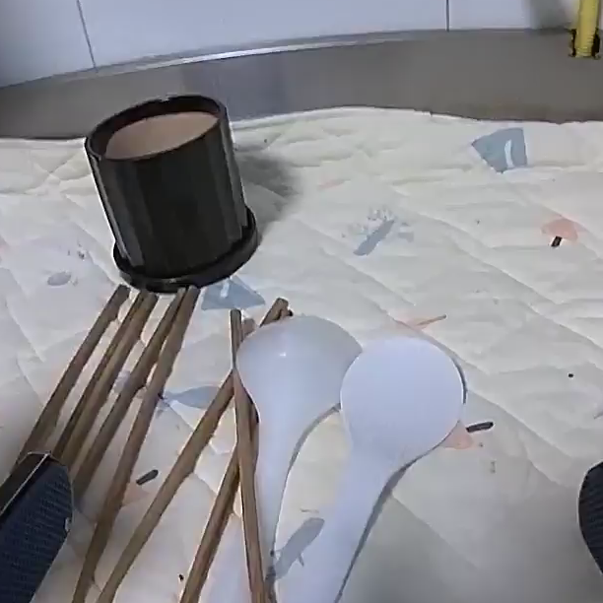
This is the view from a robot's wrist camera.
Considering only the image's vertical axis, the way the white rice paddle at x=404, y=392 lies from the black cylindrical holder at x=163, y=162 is down.
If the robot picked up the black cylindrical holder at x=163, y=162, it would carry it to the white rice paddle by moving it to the right in the frame.
